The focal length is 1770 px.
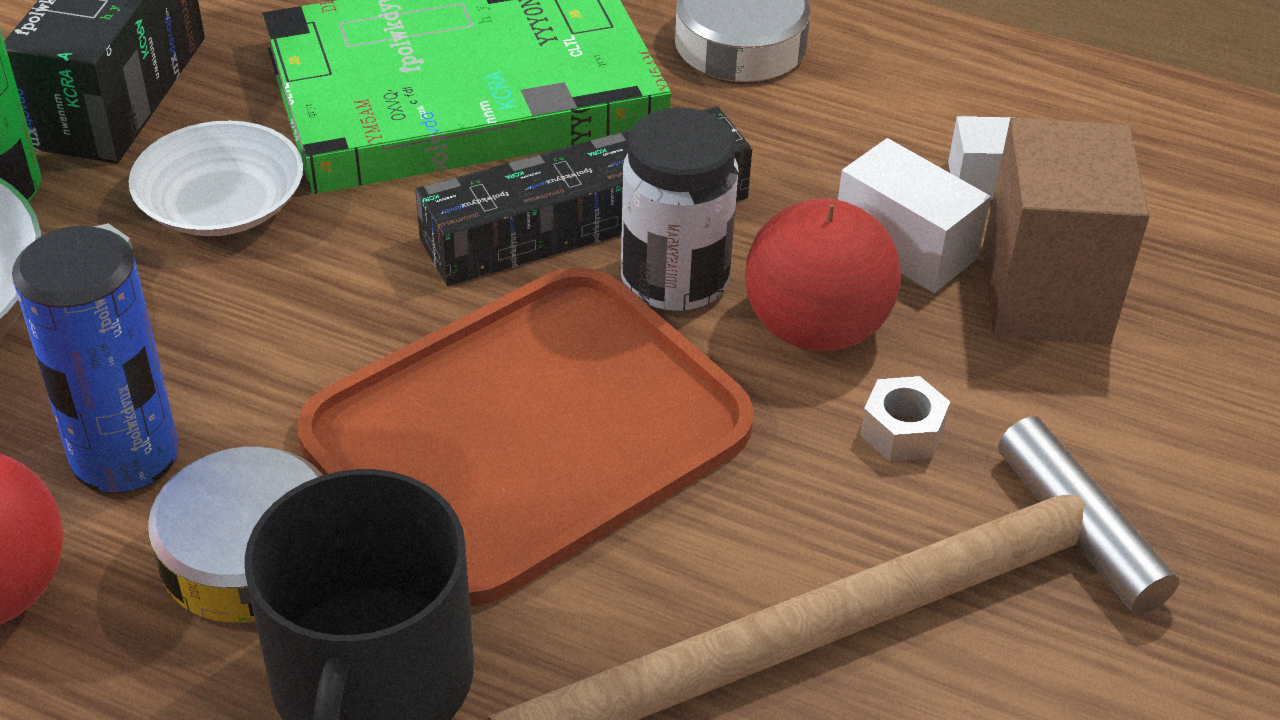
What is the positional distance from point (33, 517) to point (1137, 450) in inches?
21.16

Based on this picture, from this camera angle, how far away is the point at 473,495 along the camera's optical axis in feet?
2.852

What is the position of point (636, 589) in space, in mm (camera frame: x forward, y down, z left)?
(835, 108, 2)

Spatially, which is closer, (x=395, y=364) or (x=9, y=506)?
(x=9, y=506)

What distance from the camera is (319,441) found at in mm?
892

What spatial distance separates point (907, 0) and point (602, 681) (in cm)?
60.1

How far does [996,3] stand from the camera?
98.54 inches

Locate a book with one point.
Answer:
[454,82]

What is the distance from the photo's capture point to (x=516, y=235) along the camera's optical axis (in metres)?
0.976

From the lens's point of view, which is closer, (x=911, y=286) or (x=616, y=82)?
(x=911, y=286)

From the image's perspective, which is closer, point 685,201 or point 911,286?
point 685,201

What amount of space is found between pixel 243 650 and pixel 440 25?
459 mm

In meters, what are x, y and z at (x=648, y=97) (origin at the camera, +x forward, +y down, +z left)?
(1.061, -0.157, -0.005)

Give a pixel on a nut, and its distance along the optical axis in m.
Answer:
(906, 403), 0.912 m

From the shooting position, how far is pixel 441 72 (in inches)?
42.22

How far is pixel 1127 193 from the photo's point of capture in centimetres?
90.6

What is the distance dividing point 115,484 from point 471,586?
186mm

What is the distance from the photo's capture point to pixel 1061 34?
245.3 cm

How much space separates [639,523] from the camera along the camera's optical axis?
2.832 ft
